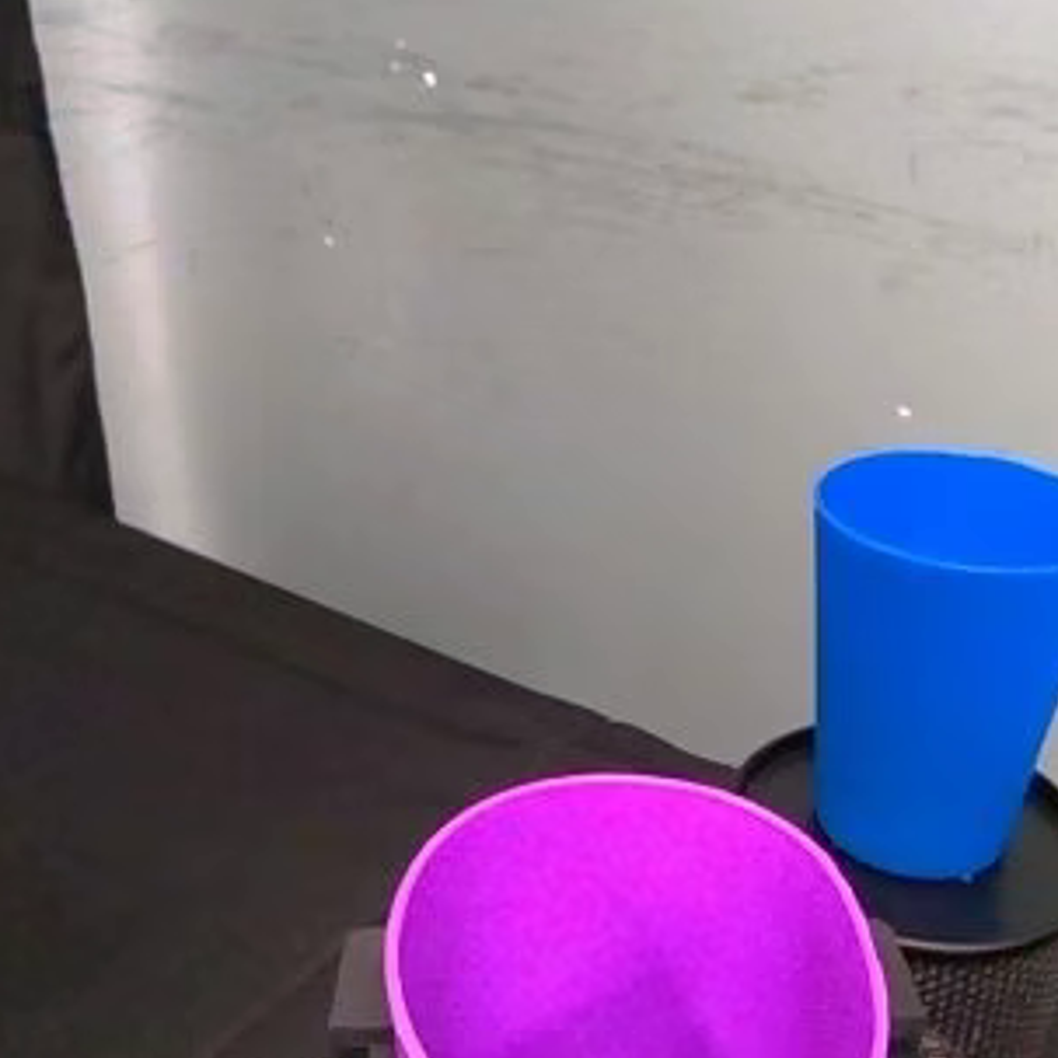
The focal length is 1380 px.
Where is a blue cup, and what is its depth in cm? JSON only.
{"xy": [975, 595], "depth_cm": 26.5}
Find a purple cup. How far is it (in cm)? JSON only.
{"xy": [633, 972], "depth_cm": 16.6}
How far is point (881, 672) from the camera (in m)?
0.28
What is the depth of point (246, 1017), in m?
0.39
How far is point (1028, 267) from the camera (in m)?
0.67
